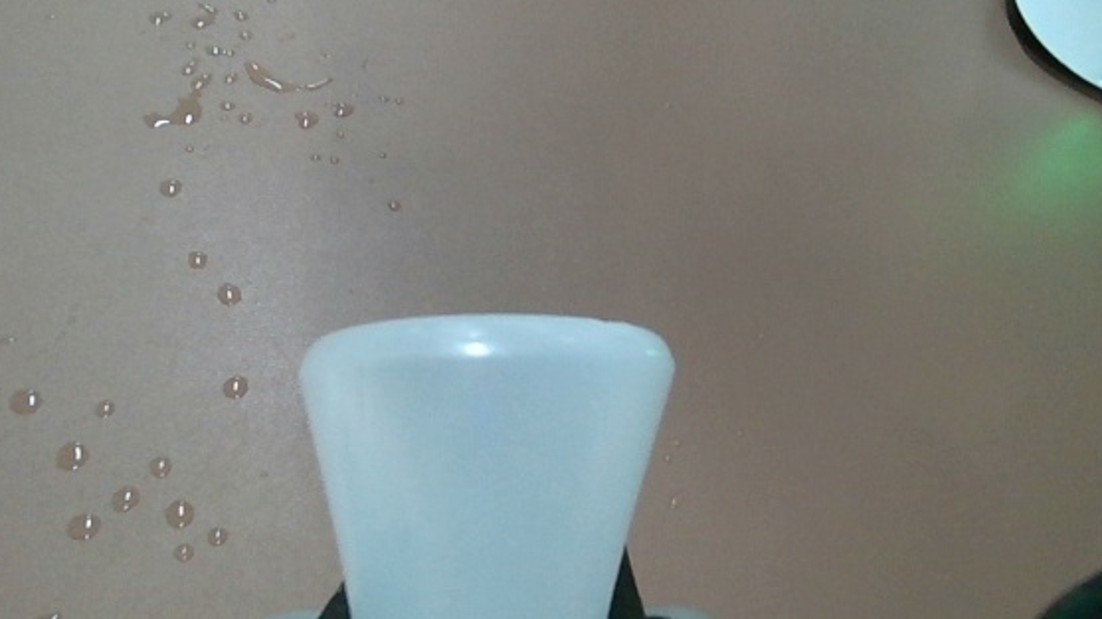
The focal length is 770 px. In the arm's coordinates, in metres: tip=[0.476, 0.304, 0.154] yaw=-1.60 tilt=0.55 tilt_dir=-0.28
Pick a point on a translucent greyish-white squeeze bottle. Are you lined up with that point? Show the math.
Translucent greyish-white squeeze bottle: at (485, 525)
Going straight down, the gripper lands at: (496, 568)
Gap right in the picture ≈ -0.005 m
Gap up in the picture ≈ 0.004 m
Picture right, in the arm's axes = (cos(yaw), sin(yaw)) = (cos(-1.60), sin(-1.60)) = (-0.029, -1.000)
Picture up, in the arm's axes = (-sin(yaw), cos(yaw)) = (1.000, -0.029)
Move = gap right × picture right + gap up × picture up = -0.005 × (-0.029, -1.000) + 0.004 × (1.000, -0.029) = (0.004, 0.005) m
New position = tip + move = (0.476, 0.304) + (0.004, 0.005) = (0.480, 0.309) m
Length of the move = √(0.004² + 0.005²) = 0.006 m
Lined up (within 0.02 m)? 0.006 < 0.02, so yes
